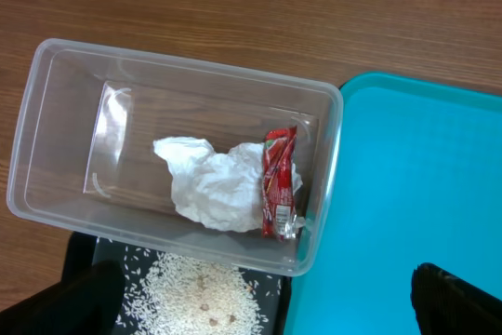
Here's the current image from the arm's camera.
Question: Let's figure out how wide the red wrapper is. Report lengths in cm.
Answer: 3 centimetres

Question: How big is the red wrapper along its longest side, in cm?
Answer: 13 centimetres

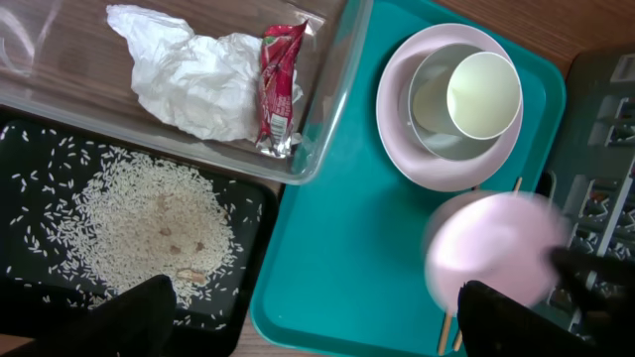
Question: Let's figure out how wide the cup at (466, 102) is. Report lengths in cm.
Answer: 9 centimetres

